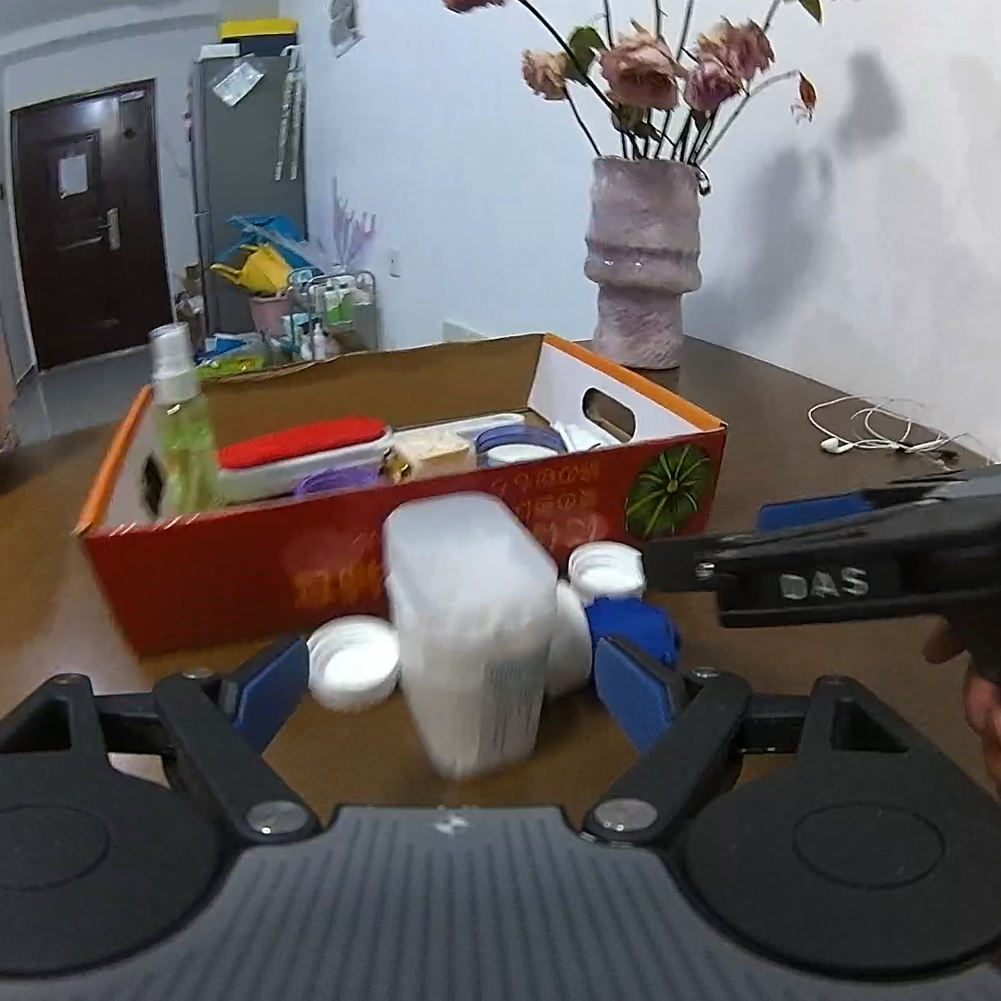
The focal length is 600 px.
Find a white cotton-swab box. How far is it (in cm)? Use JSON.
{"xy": [470, 626], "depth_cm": 16.5}
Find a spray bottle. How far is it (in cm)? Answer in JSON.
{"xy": [182, 442], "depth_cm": 30.7}
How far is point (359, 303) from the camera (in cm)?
200.4
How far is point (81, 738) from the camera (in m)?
0.07
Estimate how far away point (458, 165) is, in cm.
135.9
